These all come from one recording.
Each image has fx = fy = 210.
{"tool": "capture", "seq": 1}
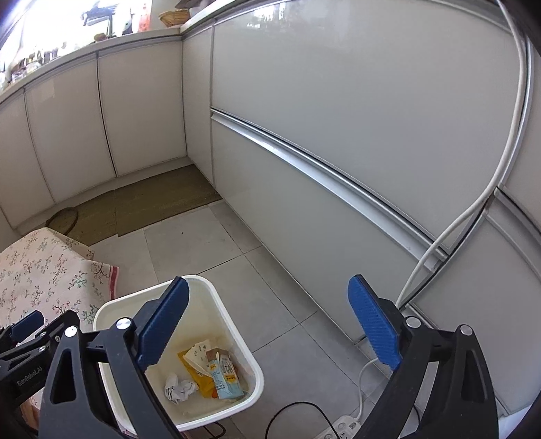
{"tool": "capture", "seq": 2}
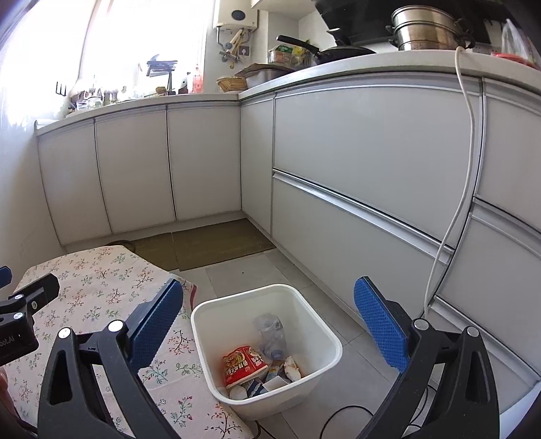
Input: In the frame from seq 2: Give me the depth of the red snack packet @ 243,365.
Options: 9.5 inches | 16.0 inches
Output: 16.0 inches
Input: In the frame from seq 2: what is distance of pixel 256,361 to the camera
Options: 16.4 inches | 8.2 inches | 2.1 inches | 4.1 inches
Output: 16.4 inches
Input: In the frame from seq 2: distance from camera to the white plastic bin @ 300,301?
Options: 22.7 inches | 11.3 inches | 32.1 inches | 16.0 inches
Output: 16.0 inches
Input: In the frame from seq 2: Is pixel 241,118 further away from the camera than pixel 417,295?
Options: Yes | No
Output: Yes
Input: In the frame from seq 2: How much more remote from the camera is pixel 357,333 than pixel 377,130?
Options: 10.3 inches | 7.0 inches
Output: 7.0 inches
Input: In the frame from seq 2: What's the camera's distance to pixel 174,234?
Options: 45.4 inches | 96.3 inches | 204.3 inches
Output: 45.4 inches
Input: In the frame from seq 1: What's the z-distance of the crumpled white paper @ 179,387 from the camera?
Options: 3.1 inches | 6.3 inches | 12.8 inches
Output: 12.8 inches
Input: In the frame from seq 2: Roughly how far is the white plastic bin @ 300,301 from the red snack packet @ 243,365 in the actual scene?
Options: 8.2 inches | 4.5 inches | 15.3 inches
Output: 8.2 inches
